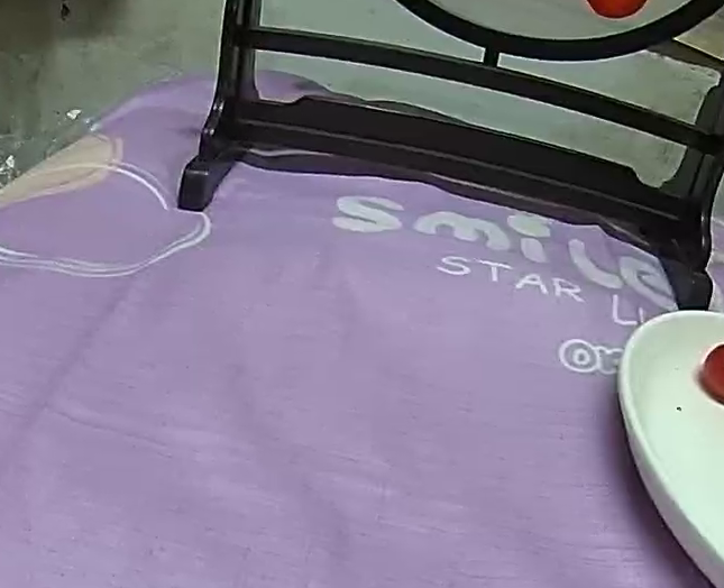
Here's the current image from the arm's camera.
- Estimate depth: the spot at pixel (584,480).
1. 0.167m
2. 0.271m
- 2. 0.271m
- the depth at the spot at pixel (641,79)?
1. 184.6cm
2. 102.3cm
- 2. 102.3cm
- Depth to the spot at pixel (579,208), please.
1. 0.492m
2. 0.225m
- 1. 0.492m
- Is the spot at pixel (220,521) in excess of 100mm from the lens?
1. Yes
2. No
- 1. Yes
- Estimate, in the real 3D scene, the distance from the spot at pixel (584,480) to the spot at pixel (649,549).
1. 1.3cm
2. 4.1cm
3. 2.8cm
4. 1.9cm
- 2. 4.1cm
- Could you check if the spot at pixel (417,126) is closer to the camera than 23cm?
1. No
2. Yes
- 1. No
